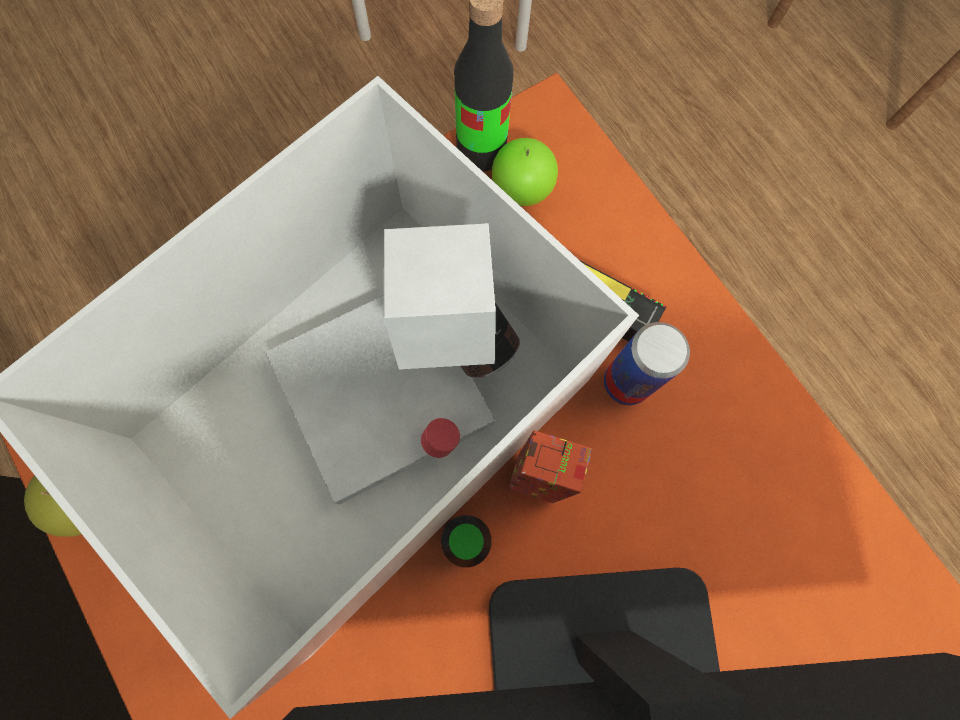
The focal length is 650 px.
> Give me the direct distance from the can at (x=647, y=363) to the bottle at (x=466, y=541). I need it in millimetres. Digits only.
224
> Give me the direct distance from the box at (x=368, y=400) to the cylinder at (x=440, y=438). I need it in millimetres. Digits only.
92
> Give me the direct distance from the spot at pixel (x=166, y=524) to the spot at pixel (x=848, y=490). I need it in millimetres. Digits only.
678
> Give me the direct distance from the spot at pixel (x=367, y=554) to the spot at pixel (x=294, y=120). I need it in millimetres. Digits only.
1192
